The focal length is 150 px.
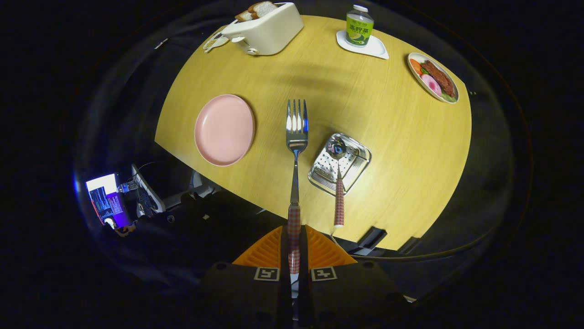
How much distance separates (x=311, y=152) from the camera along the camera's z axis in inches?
13.09

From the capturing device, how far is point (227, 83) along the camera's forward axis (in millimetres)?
337

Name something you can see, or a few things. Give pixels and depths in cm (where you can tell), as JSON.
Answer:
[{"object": "white toaster", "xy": [269, 27]}, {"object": "lit screen", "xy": [107, 201]}, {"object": "spoon", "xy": [338, 183]}, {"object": "metal cutlery holder", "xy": [353, 169], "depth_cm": 30.4}, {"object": "green-labelled bottle", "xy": [359, 26]}, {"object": "round wooden table", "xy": [365, 100], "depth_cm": 27.8}]

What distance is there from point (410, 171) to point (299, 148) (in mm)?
298

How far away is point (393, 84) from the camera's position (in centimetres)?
24.7

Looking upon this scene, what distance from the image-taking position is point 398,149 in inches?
11.05

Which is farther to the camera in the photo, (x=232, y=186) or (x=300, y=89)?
(x=232, y=186)

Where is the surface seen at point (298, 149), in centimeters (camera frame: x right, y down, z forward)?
(0.3, -2.5, 15.3)

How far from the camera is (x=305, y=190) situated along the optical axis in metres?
0.353

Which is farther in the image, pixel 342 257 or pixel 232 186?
pixel 232 186

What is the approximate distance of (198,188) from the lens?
120.9 cm

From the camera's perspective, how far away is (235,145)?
0.364 meters

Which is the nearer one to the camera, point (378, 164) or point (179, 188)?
point (378, 164)

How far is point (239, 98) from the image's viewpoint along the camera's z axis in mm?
312

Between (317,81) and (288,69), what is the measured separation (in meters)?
0.090

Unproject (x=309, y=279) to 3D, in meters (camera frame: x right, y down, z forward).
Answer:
(0.007, 0.064, 0.057)

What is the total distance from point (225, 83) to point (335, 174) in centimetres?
42.8

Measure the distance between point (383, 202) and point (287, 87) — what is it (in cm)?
39.7
